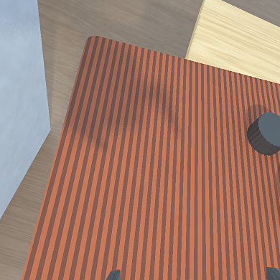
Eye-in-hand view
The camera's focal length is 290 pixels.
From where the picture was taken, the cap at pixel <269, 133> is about 13.6 inches away.
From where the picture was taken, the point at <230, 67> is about 16.7 inches away.
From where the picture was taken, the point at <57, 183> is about 11.7 inches away.
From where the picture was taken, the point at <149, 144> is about 13.3 inches away.
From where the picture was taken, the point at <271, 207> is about 13.1 inches away.
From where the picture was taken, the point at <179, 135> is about 13.8 inches away.
